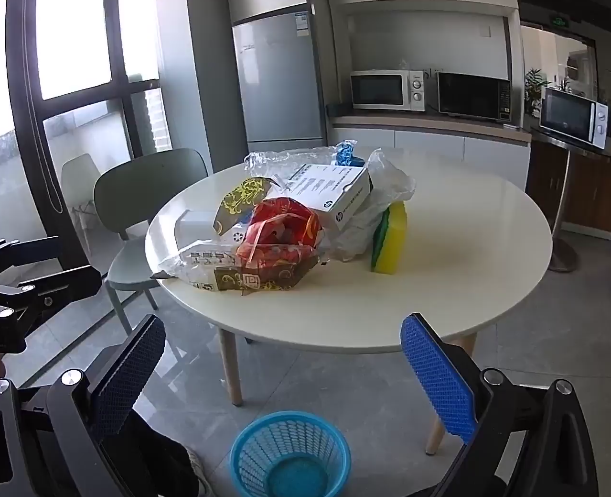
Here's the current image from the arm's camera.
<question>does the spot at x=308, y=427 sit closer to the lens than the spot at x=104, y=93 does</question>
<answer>yep</answer>
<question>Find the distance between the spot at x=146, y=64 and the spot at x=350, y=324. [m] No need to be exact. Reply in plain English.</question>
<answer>About 2.2 metres apart.</answer>
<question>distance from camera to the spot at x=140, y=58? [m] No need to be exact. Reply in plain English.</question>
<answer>The depth is 1.5 metres.</answer>
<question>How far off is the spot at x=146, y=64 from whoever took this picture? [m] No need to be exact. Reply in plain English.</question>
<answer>1.6 metres from the camera.</answer>
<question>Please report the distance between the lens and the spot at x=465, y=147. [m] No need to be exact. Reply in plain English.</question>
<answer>Close to 1.3 metres.</answer>
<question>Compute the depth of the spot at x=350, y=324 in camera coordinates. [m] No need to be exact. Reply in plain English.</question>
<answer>Maybe 0.3 metres.</answer>
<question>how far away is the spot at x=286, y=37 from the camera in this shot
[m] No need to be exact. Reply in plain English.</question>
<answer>Looks like 1.3 metres.</answer>
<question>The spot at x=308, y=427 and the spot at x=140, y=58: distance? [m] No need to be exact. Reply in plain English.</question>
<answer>~2.3 metres</answer>
